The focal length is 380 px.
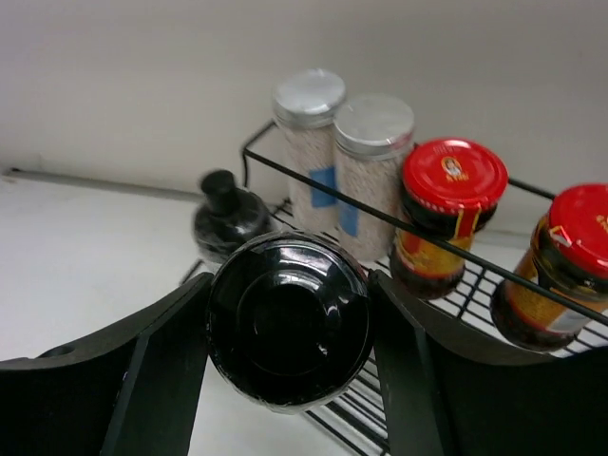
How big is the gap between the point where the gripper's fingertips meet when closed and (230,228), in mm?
122

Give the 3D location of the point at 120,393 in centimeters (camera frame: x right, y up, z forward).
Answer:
(-3.6, -3.2, 7.3)

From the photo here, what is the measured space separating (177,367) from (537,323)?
0.259 meters

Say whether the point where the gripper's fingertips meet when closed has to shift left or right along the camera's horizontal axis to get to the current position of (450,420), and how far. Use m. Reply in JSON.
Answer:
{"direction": "right", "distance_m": 0.031}

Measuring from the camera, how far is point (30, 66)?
20.41 inches

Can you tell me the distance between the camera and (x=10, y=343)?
0.504 m

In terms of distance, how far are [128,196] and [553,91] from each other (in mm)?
631

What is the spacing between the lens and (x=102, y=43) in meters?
0.457

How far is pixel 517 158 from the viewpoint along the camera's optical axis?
44.8 centimetres

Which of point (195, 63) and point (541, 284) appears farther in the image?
point (195, 63)

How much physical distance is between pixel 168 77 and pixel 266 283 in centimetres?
44.1

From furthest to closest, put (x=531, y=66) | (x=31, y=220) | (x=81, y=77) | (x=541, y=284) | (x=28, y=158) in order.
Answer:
(x=28, y=158) → (x=31, y=220) → (x=81, y=77) → (x=531, y=66) → (x=541, y=284)

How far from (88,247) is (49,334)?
144mm

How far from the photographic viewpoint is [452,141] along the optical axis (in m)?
0.260

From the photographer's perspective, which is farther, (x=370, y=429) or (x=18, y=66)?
(x=18, y=66)

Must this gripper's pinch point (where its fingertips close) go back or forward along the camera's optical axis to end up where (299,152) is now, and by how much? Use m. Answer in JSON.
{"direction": "forward", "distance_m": 0.156}

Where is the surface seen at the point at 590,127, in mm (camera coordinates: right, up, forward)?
(304, 110, 396)

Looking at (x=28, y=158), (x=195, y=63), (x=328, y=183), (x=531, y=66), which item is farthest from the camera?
(x=28, y=158)

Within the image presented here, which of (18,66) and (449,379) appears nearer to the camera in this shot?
(449,379)

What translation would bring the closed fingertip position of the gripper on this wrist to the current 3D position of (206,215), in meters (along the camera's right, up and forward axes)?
(-0.065, 0.030, 0.116)

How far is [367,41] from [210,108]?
22.5cm

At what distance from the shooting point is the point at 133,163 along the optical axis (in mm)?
633

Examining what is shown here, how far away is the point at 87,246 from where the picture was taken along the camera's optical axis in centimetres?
59.4

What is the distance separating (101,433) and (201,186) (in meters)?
0.195

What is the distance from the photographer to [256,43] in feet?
1.339

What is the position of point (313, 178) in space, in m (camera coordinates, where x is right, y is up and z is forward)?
(0.006, 0.045, 0.323)

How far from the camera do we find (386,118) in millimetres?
259
